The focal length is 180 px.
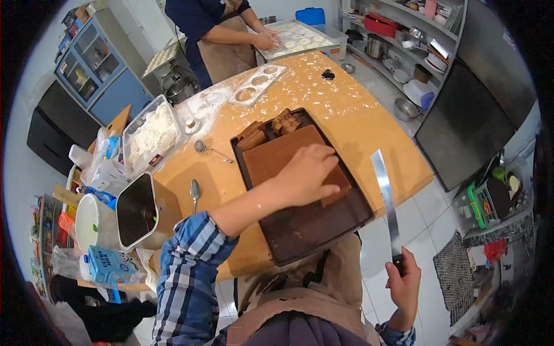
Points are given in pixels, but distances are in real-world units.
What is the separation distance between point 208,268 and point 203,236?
0.061 m

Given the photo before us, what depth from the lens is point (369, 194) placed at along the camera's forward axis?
0.387 m

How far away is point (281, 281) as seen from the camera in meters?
0.443

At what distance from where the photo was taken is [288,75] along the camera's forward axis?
61.6cm

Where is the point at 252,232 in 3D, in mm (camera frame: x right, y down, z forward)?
(-55, 131, 382)

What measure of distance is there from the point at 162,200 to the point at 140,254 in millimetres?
232

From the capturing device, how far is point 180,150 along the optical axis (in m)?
0.547

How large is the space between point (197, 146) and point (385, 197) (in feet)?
1.722

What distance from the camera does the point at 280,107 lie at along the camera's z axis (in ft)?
1.791

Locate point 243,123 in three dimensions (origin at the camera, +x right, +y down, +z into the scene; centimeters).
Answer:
(-10.8, -16.4, 54.6)

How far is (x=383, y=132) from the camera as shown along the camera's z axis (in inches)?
17.46

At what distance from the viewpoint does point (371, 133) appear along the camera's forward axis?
449 mm

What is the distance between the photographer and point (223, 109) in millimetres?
594

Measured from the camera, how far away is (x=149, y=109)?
0.639 meters

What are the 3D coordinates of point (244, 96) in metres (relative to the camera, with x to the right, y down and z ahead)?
(-0.122, -0.288, 0.607)

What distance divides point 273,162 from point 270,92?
0.322 m
